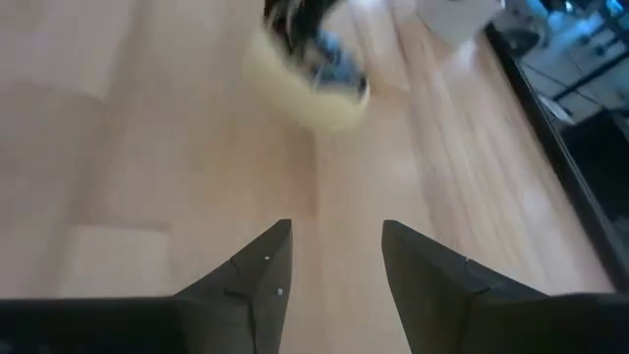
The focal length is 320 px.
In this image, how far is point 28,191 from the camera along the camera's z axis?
14.8 cm

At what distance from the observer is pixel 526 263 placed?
1.029ft

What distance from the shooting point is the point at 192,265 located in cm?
16.8

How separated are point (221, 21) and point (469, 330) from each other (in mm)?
277

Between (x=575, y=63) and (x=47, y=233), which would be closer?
(x=47, y=233)

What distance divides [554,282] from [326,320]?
0.897 feet

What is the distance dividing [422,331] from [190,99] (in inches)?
7.69

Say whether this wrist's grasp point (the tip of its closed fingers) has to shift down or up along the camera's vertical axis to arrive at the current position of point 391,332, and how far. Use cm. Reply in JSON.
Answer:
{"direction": "down", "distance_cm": 8.1}

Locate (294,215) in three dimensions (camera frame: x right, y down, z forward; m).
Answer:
(-0.013, 0.024, 0.211)

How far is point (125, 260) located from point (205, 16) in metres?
0.199

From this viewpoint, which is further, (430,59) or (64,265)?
(430,59)

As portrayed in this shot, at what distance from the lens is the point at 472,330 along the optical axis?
0.197 feet

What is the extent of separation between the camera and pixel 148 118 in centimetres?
19.3

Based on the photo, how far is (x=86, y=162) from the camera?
0.544 feet

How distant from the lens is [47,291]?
13.5 cm

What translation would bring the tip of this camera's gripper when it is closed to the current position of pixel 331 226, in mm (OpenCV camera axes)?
(2, 14, 112)

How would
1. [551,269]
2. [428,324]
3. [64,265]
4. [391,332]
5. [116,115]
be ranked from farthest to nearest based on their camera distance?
[551,269] → [391,332] → [116,115] → [64,265] → [428,324]

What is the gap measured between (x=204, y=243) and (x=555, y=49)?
4.467 metres

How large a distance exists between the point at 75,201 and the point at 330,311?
149mm

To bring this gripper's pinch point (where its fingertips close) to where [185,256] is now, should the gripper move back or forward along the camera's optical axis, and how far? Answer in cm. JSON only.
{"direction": "forward", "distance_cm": 5.9}

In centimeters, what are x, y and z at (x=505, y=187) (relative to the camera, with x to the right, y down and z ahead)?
(21.8, 1.0, 36.1)

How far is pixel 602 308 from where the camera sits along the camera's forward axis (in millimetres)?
37

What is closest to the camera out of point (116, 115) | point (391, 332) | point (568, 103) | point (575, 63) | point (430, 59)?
point (116, 115)

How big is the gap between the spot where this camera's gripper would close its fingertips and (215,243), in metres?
0.097

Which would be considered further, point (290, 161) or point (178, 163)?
point (290, 161)

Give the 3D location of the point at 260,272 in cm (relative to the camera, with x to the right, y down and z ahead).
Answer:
(-1.1, 2.0, 6.8)

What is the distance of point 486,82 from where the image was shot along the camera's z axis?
1.551 feet
